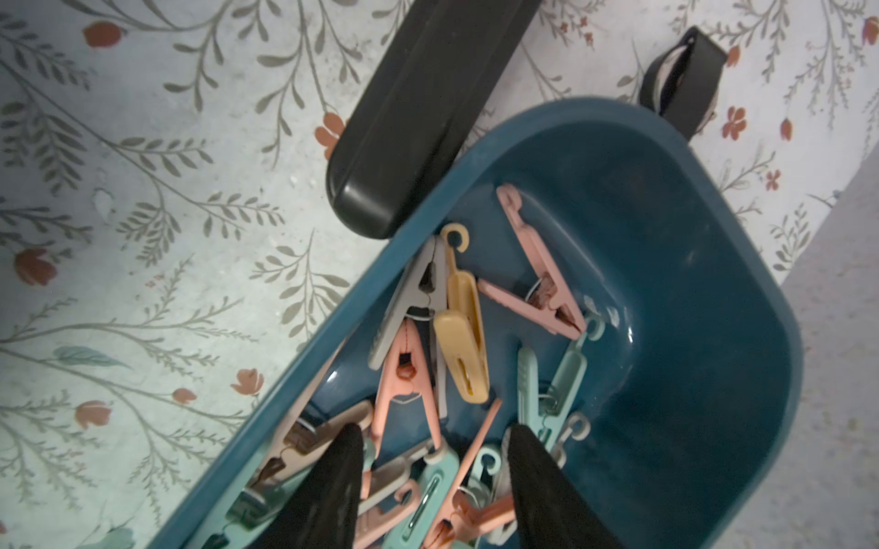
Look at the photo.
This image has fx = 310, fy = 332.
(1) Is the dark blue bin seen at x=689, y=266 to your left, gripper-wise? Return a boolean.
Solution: False
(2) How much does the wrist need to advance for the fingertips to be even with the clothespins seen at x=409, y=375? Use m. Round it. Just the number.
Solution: 0.04
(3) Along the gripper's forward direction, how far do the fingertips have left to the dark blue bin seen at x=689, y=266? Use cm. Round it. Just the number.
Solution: 4
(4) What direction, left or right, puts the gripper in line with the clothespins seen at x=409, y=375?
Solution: left
